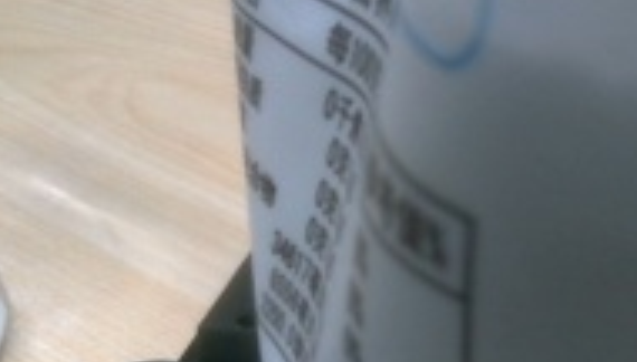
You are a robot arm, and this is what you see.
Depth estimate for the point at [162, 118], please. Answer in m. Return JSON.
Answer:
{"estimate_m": 0.269}
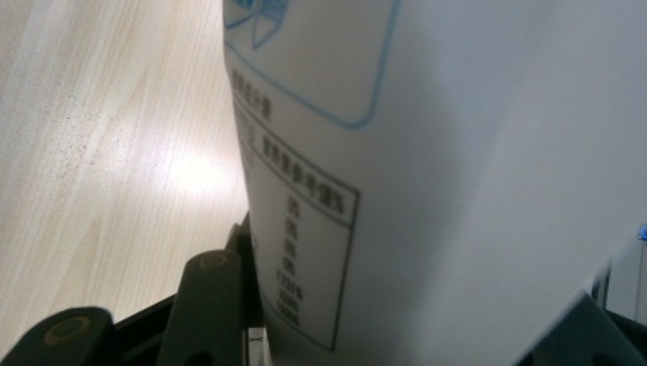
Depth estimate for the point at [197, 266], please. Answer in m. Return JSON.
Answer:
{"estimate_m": 0.078}
